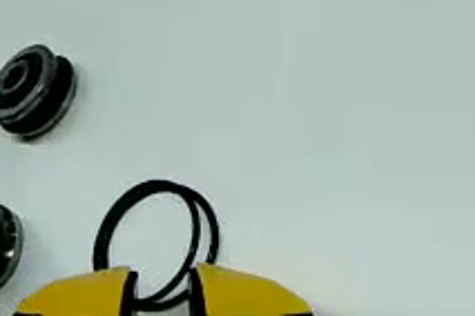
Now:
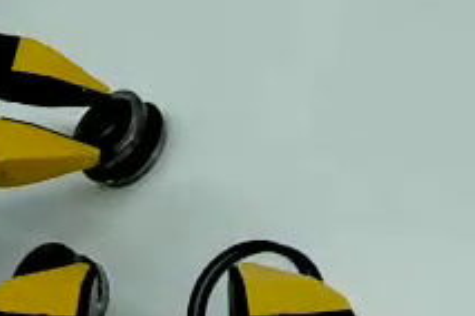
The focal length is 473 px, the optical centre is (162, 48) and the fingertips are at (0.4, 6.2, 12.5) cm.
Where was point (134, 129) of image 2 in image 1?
[43, 82]
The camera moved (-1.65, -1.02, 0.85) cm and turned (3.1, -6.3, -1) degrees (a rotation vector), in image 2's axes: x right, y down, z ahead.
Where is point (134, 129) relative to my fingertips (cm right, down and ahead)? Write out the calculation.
Same point in image 1: (43, 82)
Lens distortion: small
Corrected for the turn = (43, 82) rotated by (-3.1, 6.3, 1) degrees = (96, 105)
Parallax in x = 96 - 134 = -38 px
Pixels from centre = 96 - 162 = -66 px
Depth = (focal length × move right - pixels from centre × move ahead) / parallax = (473 × (-1.65) - (-66) × 0.85) / (-38) = (-780.45 - (-56.1)) / (-38) = -724.35 / (-38) = 19.1 cm
Right of the camera = (x - centre x) × depth / focal length = (134 - 162) × 19.1 / 473 = -1.1 cm
Down from the camera = (y - centre y) × depth / focal length = (129 - 48) × 19.1 / 473 = 3.3 cm
Offset = (right, down, depth) - fingertips = (-1.1, 3.3, 19.1) - (0.4, 6.2, 12.5) = (-1.5, -2.9, 6.6) cm
Between the fingers? no
